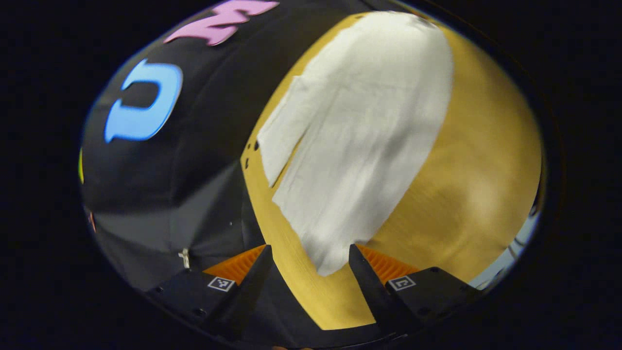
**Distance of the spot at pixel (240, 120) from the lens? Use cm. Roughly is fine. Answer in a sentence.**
From where the picture was taken, the spot at pixel (240, 120) is about 54 centimetres away.

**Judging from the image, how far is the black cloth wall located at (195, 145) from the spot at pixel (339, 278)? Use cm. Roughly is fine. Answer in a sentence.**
The real-world distance between the black cloth wall located at (195, 145) and the spot at pixel (339, 278) is approximately 64 centimetres.

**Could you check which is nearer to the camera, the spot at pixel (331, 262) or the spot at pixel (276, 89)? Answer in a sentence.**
In the depth comparison of the spot at pixel (331, 262) and the spot at pixel (276, 89), the closer one is the spot at pixel (331, 262).

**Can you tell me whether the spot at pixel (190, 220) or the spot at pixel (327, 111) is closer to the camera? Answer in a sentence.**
Between the spot at pixel (190, 220) and the spot at pixel (327, 111), the lens is nearest to the spot at pixel (327, 111).

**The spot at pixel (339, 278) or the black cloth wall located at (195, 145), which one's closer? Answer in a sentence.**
Depth-wise, of the black cloth wall located at (195, 145) and the spot at pixel (339, 278), the nearer is the spot at pixel (339, 278).

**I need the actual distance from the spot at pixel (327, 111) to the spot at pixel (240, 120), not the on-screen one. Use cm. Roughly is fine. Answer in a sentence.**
The actual distance between the spot at pixel (327, 111) and the spot at pixel (240, 120) is close to 42 centimetres.

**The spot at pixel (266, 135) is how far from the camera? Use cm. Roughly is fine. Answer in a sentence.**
Relative to the camera, the spot at pixel (266, 135) sits at a depth of 47 centimetres.

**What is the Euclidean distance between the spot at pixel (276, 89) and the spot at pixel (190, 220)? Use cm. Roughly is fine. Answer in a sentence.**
The actual distance between the spot at pixel (276, 89) and the spot at pixel (190, 220) is close to 74 centimetres.

